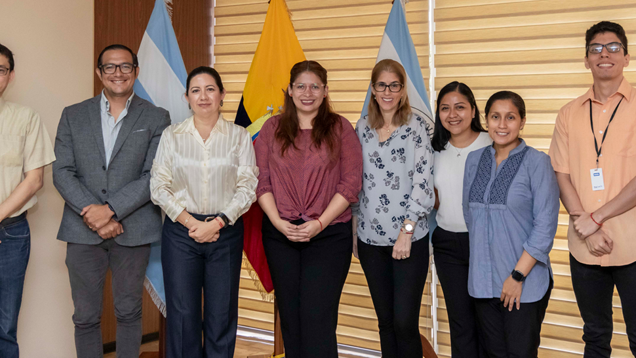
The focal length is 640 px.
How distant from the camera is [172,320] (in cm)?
307

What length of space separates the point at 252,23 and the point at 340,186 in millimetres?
2323

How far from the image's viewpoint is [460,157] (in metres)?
2.85

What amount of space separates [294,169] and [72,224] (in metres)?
1.18

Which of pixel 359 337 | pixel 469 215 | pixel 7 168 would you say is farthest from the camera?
pixel 359 337

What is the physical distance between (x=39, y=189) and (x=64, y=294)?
873 millimetres

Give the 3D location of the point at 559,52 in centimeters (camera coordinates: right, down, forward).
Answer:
(140, -73, 362)

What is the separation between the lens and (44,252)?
3752mm

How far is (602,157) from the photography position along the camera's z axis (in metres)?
2.63

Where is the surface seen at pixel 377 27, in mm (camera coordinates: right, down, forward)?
(403, -1026, 4293)

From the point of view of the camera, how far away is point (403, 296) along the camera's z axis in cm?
289

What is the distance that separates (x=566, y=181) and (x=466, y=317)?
73 centimetres

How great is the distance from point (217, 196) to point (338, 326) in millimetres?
1912

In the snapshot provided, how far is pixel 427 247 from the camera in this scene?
9.63ft

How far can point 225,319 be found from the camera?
10.2 feet

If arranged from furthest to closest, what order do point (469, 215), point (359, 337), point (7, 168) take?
point (359, 337), point (7, 168), point (469, 215)

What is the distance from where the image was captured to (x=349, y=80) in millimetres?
4423

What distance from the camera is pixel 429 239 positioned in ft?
10.1

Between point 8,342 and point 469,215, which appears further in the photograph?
point 8,342

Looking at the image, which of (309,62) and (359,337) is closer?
(309,62)

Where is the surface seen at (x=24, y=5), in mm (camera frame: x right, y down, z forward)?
(-1635, -969, 3608)

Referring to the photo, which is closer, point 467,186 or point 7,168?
point 467,186

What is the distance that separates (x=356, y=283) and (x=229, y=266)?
158 cm
